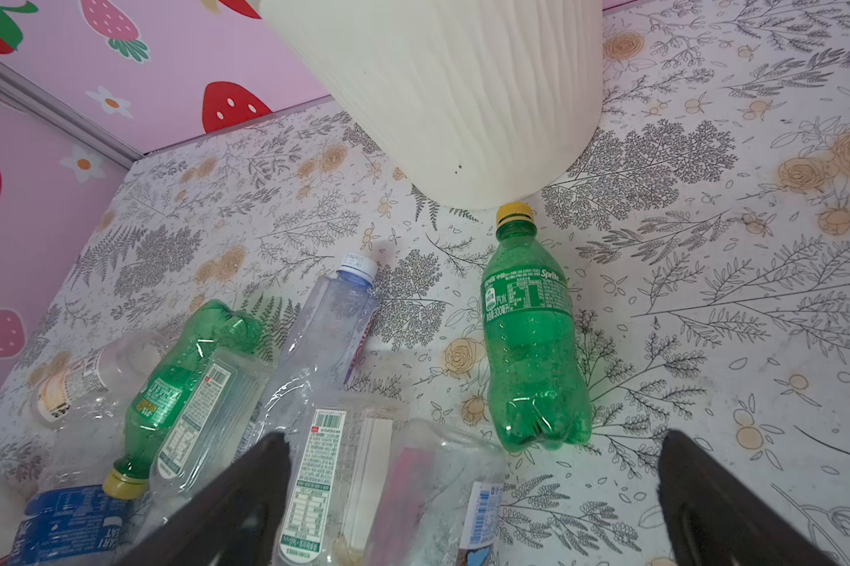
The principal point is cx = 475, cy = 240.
Input: What translation vector, in centimetres, points from the camera to the green bottle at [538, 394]? Axes: x right, y down, z forward.
Output: (3.6, 8.2, 21.3)
